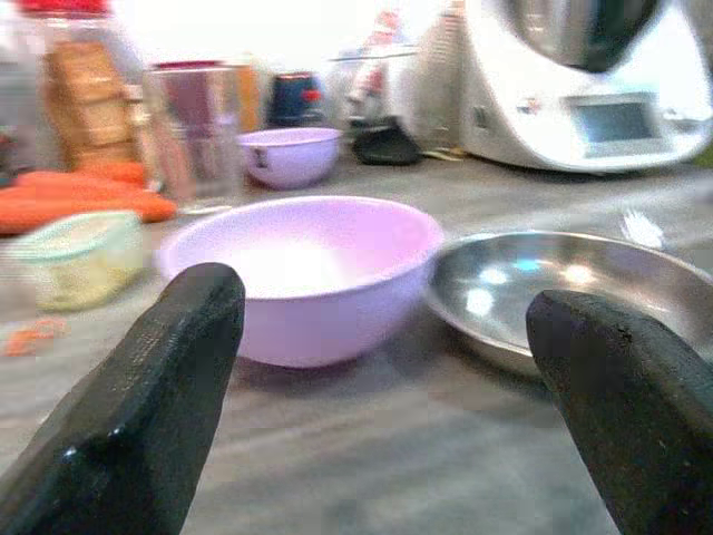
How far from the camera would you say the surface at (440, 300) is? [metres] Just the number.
0.245
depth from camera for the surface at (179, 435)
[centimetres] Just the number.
6.7
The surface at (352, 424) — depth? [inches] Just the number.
7.6
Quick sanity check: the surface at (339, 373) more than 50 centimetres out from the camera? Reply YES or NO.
NO
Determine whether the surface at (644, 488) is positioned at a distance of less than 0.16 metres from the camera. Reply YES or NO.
YES
